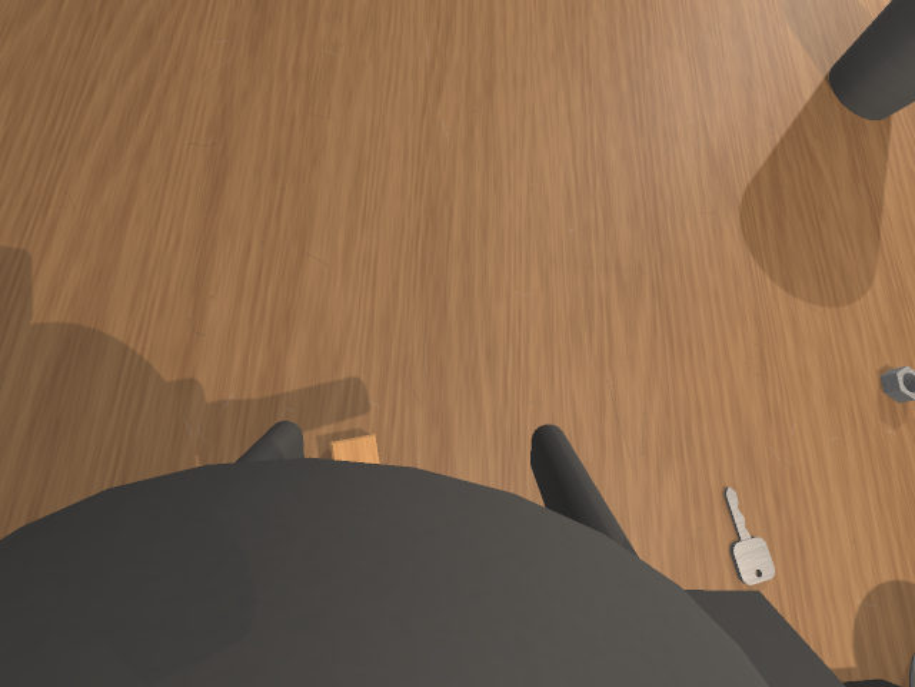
the key offset from gripper (L/R): right: 16.9 cm
sideways move to the nut: right: 28.9 cm
jaw alignment to the spot at [320, 43]: left: 7.4 cm, then up: 18.8 cm
wrist frame vert delta from the tool axis to the key: down: 10.0 cm
the spot at [858, 494] relative offset (hand frame): right: 25.0 cm, then down: 8.4 cm, then forward: 12.5 cm
the nut depth value: 29.4 cm
the spot at [716, 66] L/R of the fingertips: right
forward distance from the fingertips along the approach axis to the key: 9.7 cm
